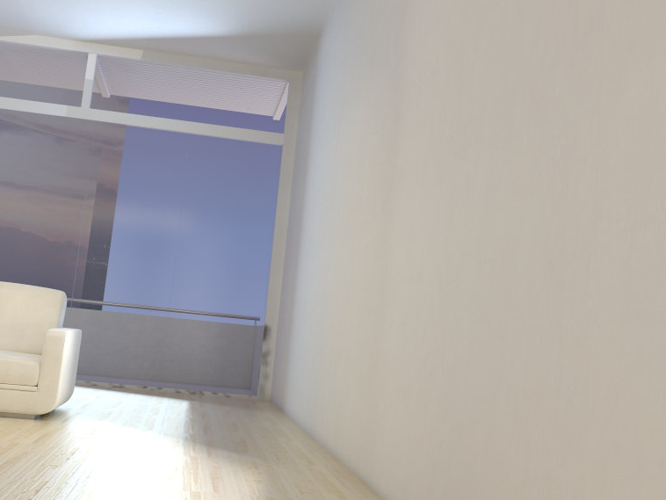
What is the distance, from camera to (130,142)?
8199 mm

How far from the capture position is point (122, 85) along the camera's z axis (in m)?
9.31

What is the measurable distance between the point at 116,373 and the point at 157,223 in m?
1.60

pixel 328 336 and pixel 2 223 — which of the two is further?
pixel 2 223

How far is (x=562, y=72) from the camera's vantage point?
83.5 inches

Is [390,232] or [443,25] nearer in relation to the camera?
[443,25]

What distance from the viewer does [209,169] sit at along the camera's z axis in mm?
8327

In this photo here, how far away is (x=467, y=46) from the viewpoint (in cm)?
295

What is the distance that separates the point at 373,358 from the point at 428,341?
2.87 ft

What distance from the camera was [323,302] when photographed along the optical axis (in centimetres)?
551

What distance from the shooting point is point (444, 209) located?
302cm

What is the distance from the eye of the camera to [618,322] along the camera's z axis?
172cm

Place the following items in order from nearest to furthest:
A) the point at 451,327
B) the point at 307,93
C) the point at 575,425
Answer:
the point at 575,425, the point at 451,327, the point at 307,93

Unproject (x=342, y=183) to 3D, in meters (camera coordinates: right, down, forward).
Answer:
(0.06, -0.46, 5.31)

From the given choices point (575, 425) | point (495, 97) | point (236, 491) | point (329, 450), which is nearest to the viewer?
point (575, 425)

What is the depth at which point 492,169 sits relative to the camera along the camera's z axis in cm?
256

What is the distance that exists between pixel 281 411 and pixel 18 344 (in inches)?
101

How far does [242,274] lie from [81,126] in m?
2.32

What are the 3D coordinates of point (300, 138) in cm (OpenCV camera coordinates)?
(-33, -116, 803)

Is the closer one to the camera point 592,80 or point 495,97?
point 592,80

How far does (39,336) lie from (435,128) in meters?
3.43

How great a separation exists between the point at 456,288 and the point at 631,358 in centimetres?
114

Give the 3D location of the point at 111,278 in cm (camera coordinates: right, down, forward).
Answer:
(-231, 29, 802)
